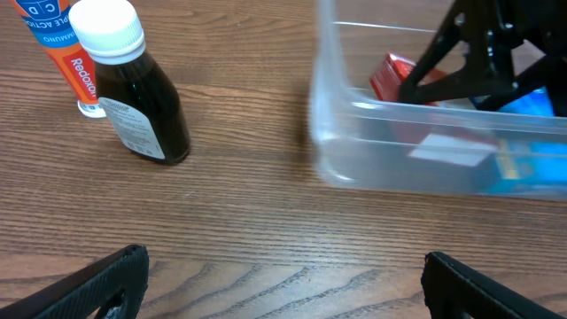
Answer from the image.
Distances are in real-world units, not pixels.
Operator: Between the spot at pixel (463, 247) and the spot at pixel (33, 181), how far is it?
Robot: 31.4 cm
Operator: Check: the spot at pixel (523, 157) nearer than 40 cm to camera?
Robot: yes
Operator: From the camera, how far is the spot at pixel (33, 181)?
Robot: 20.3 cm
Operator: From the camera's point of view, which is nearer: the spot at pixel (463, 247) or the spot at pixel (138, 251)?
Robot: the spot at pixel (138, 251)
Operator: does the spot at pixel (497, 71) exceed 30 cm in distance from the camera
Robot: no
Operator: Please report the distance between the lens and the spot at pixel (416, 242).
Robot: 20.7 cm
Operator: What's the distance to the spot at pixel (448, 268) from the camera position?
Robot: 8.1 cm
